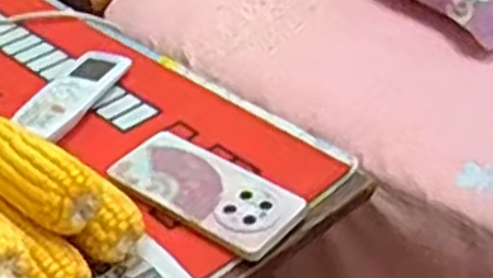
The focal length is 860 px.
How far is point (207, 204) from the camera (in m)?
0.70
